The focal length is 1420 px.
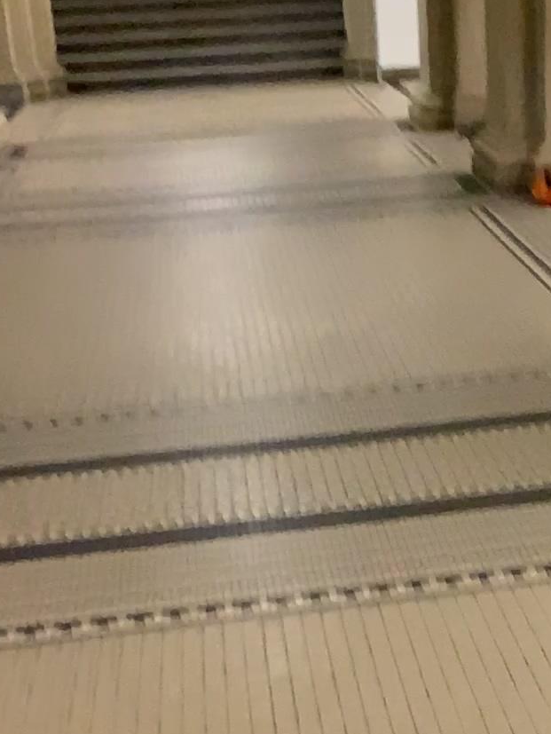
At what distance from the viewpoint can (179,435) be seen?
175 inches

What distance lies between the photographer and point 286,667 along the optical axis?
2.96m

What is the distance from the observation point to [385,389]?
4.71m

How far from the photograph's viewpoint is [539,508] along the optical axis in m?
3.66

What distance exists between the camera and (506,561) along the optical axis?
336 cm

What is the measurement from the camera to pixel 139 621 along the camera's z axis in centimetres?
324
